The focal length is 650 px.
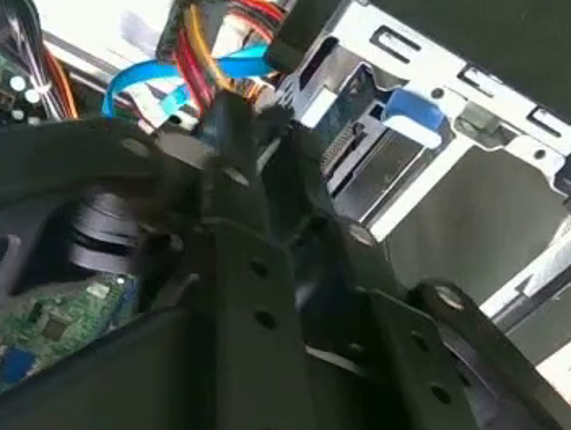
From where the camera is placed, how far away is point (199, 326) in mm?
87

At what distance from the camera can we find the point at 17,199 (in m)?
0.086

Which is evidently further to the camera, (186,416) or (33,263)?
(33,263)

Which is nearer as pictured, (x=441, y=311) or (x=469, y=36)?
(x=441, y=311)

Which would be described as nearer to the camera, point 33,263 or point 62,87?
point 33,263

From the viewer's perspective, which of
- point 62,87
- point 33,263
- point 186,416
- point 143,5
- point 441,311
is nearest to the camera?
point 186,416

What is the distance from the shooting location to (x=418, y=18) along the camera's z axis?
5.76 inches

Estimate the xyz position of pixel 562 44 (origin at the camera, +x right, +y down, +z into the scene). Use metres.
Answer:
(0.062, -0.039, 0.151)

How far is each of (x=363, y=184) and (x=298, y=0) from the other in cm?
6.9

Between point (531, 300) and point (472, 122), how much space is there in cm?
5.9

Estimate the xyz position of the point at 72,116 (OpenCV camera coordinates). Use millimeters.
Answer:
(-95, -44, 276)

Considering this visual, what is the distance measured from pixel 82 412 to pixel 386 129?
0.453ft

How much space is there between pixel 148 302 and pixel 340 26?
0.082 m

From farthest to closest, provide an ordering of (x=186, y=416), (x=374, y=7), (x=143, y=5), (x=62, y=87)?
(x=143, y=5), (x=62, y=87), (x=374, y=7), (x=186, y=416)

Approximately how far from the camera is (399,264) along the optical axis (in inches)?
12.40

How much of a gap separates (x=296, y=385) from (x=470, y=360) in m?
0.048

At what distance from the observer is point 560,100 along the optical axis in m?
0.159

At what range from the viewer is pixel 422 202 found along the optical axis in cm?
32.0

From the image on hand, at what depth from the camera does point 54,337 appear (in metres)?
0.449

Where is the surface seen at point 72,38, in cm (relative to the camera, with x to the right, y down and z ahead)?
(-11.3, -9.3, 32.7)

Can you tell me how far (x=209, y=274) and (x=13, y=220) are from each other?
0.093 ft

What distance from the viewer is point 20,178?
0.089 metres

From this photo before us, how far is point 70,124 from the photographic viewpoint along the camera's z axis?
105 millimetres
